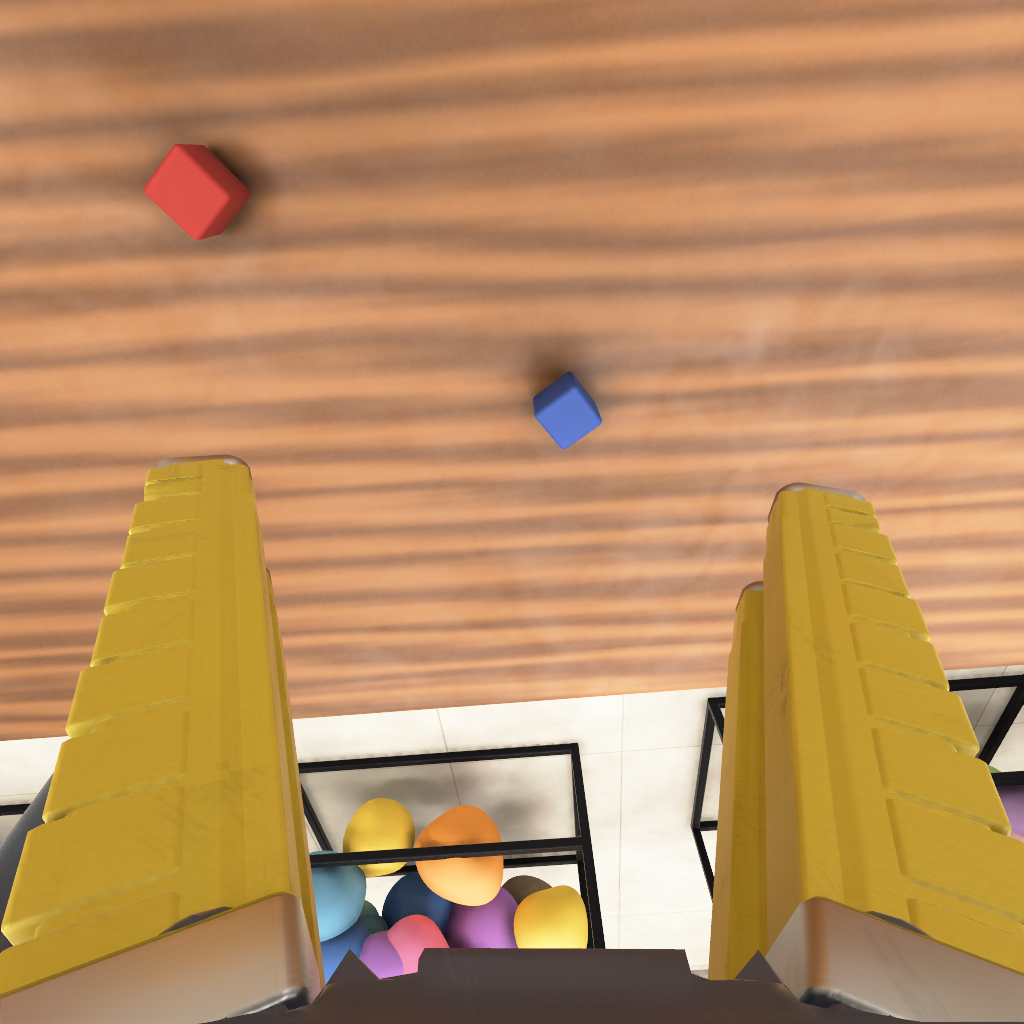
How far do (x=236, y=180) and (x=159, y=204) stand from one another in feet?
0.094

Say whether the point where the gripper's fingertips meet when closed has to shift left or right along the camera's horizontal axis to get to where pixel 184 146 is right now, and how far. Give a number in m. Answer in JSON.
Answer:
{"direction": "left", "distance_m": 0.111}

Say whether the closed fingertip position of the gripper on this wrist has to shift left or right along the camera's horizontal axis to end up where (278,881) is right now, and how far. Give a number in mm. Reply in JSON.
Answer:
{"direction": "left", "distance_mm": 23}

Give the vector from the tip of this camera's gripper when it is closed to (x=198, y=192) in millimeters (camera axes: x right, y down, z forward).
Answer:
(-109, -118, 51)

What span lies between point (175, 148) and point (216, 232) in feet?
0.097

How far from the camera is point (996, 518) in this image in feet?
0.990

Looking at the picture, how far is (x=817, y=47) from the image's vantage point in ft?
0.646

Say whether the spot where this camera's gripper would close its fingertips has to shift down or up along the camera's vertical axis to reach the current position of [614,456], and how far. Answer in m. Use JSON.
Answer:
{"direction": "up", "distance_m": 0.035}

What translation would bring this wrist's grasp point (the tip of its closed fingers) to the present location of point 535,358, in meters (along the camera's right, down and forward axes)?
(0.010, -0.076, 0.106)

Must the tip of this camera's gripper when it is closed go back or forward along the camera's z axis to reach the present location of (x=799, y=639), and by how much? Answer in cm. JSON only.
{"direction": "back", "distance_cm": 5.6}

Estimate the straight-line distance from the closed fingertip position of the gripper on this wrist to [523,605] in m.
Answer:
0.187

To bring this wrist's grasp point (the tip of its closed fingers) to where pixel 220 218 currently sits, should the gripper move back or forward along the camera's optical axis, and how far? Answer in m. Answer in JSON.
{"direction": "forward", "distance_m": 0.060}

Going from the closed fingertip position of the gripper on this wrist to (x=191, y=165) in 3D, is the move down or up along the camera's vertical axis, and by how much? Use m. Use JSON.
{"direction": "up", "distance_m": 0.125}

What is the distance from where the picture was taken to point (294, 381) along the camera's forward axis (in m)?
0.256

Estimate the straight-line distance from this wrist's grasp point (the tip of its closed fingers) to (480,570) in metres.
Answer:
0.170

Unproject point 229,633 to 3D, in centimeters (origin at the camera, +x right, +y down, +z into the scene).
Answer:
(-4.1, 1.8, 8.3)

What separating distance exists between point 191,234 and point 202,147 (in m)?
0.031

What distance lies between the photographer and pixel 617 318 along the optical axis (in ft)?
0.800

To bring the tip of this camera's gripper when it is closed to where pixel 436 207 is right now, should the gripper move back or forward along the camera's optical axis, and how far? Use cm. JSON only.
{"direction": "forward", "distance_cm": 7.4}

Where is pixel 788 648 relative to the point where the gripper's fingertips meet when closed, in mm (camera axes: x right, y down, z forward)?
(42, 13, -58)
